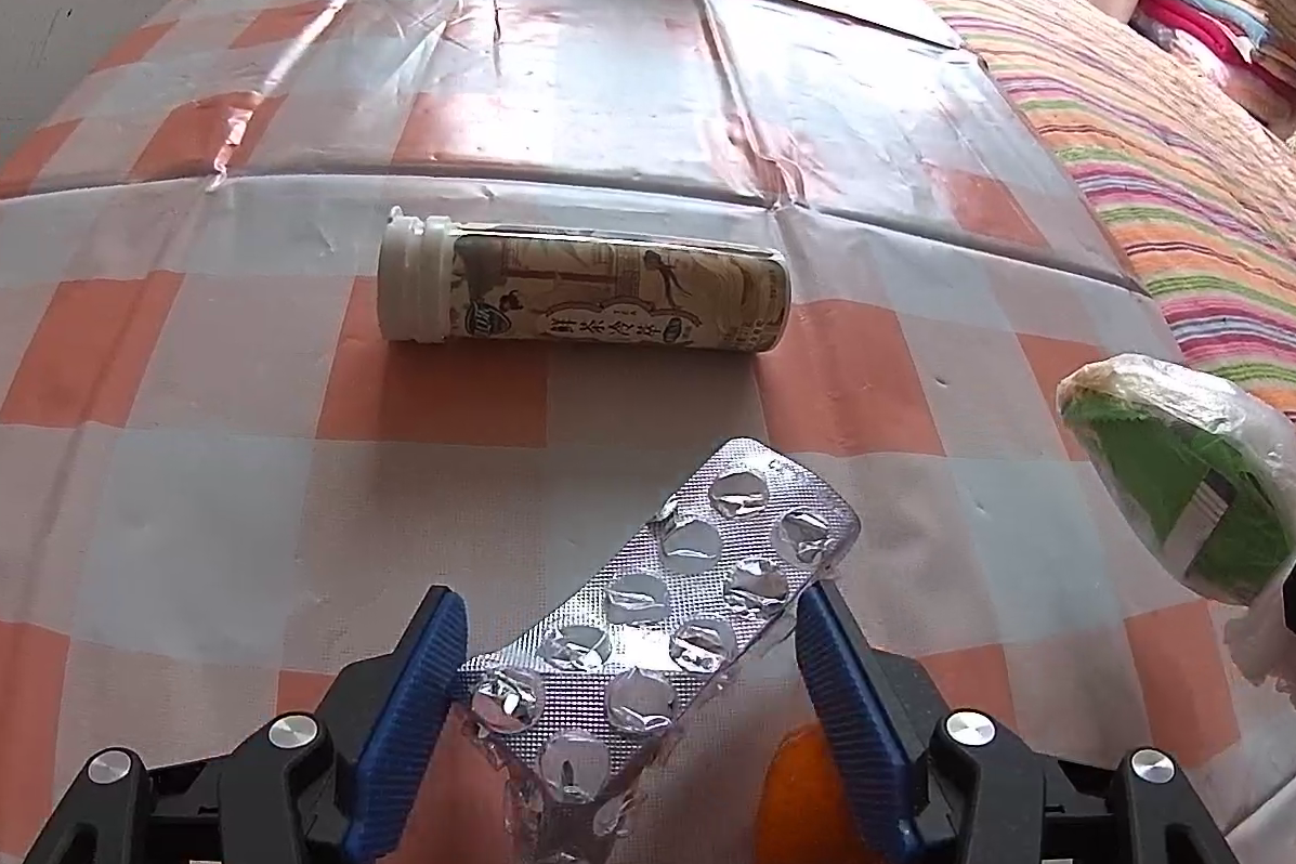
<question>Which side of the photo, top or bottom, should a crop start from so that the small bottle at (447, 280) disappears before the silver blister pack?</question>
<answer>top</answer>
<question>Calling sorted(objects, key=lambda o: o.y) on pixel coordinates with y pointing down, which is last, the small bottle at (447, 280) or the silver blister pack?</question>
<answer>the silver blister pack</answer>
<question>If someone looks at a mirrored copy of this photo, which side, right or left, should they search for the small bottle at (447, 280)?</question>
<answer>right</answer>
